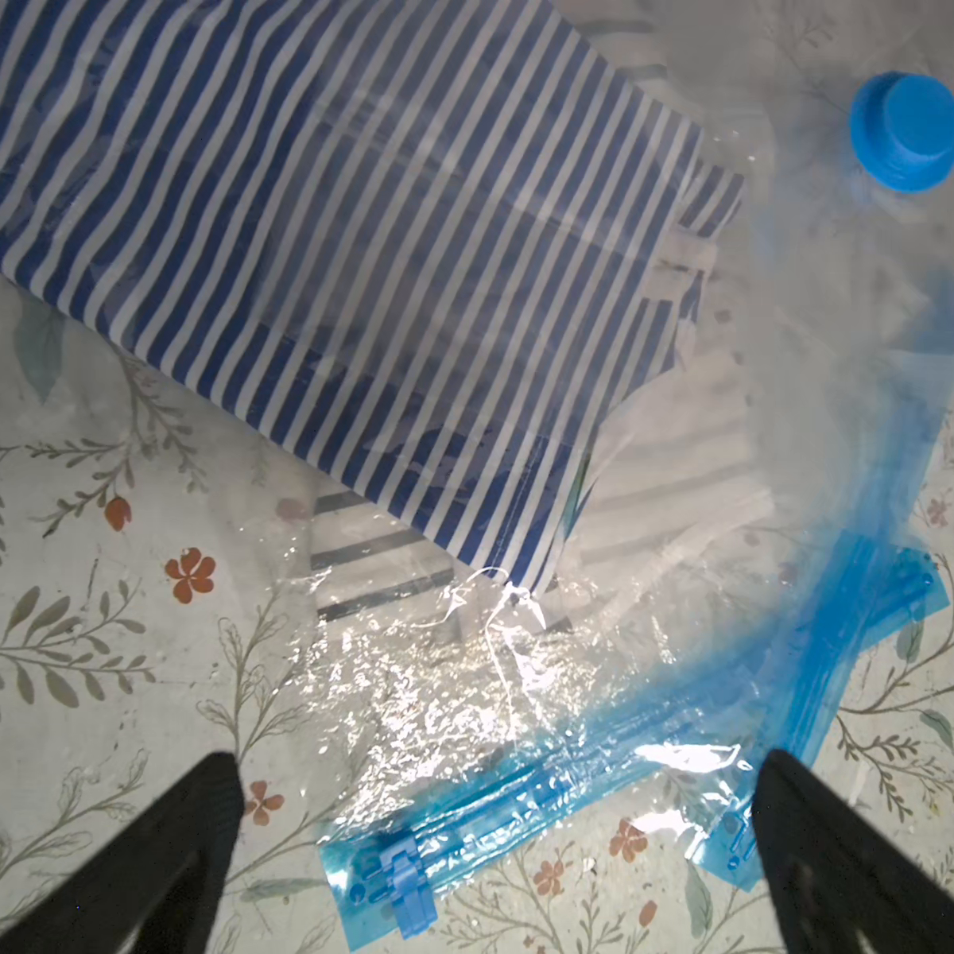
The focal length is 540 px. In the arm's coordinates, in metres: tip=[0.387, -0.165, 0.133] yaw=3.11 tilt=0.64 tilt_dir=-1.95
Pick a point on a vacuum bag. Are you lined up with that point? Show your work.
Vacuum bag: at (433, 686)
Spot straight below the gripper: (421, 654)
Error right in the picture ≈ 0.005 m
Error up in the picture ≈ -0.011 m
Picture right, in the arm's axes = (cos(yaw), sin(yaw)) = (cos(3.11), sin(3.11)) = (-1.000, 0.032)
Picture up, in the arm's axes = (-sin(yaw), cos(yaw)) = (-0.032, -1.000)
Move = error right * picture right + error up * picture up = 0.005 * (-1.000, 0.032) + (-0.011) * (-0.032, -1.000) = (-0.005, 0.011) m
Target = tip + move = (0.387, -0.165) + (-0.005, 0.011) = (0.382, -0.154) m
Length of the move = sqrt((-0.005)^2 + 0.011^2) = 0.012 m
Lined up (within 0.02 m)? 0.012 < 0.02, so yes
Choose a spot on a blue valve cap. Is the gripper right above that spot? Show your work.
Blue valve cap: at (905, 132)
Spot straight below the gripper: (421, 654)
Error right in the picture ≈ 0.223 m
Error up in the picture ≈ 0.223 m
Picture right, in the arm's axes = (cos(yaw), sin(yaw)) = (cos(3.11), sin(3.11)) = (-1.000, 0.032)
Picture up, in the arm's axes = (-sin(yaw), cos(yaw)) = (-0.032, -1.000)
Move = error right * picture right + error up * picture up = 0.223 * (-1.000, 0.032) + 0.223 * (-0.032, -1.000) = (-0.230, -0.216) m
Target = tip + move = (0.387, -0.165) + (-0.230, -0.216) = (0.157, -0.381) m
Length of the move = sqrt((-0.230)^2 + (-0.216)^2) = 0.316 m
Lined up (within 0.02 m)? 0.316 >= 0.02, so no
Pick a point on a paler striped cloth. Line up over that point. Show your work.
Paler striped cloth: at (664, 471)
Spot straight below the gripper: (421, 654)
Error right in the picture ≈ 0.106 m
Error up in the picture ≈ 0.069 m
Picture right, in the arm's axes = (cos(yaw), sin(yaw)) = (cos(3.11), sin(3.11)) = (-1.000, 0.032)
Picture up, in the arm's axes = (-sin(yaw), cos(yaw)) = (-0.032, -1.000)
Move = error right * picture right + error up * picture up = 0.106 * (-1.000, 0.032) + 0.069 * (-0.032, -1.000) = (-0.108, -0.066) m
Target = tip + move = (0.387, -0.165) + (-0.108, -0.066) = (0.279, -0.231) m
Length of the move = sqrt((-0.108)^2 + (-0.066)^2) = 0.127 m
Lined up to begin with (within 0.02 m)? 0.127 >= 0.02, so no
